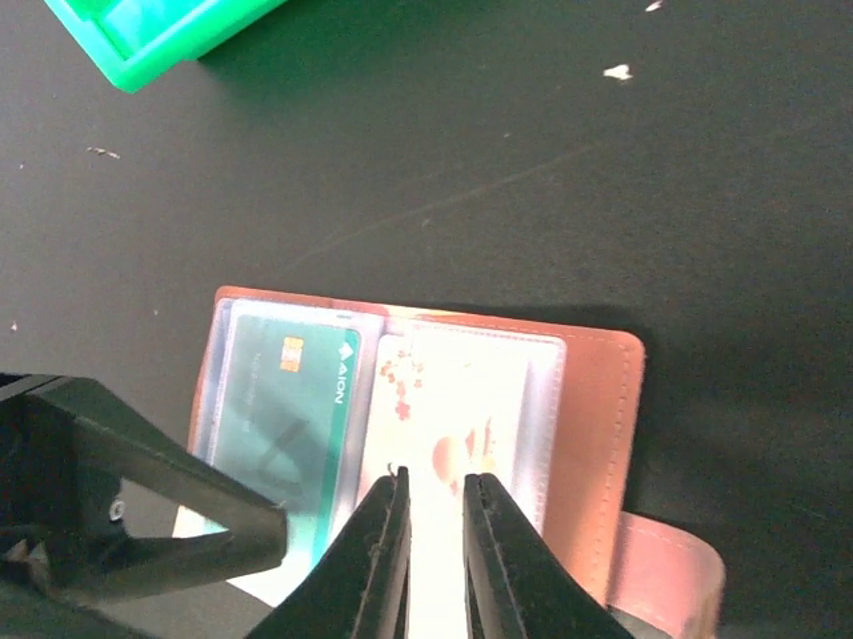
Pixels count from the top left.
Trimming a strip off just one side edge, which side, right or left, would you crop to cut out the white card located at (459, 386) but keep the teal card located at (285, 405)?
1. left
2. right
2
If the arm must stay on the far side of the teal card located at (285, 405) from the white card located at (459, 386), which side of the teal card located at (285, 405) should it be on, right or left?
1. left
2. right
1
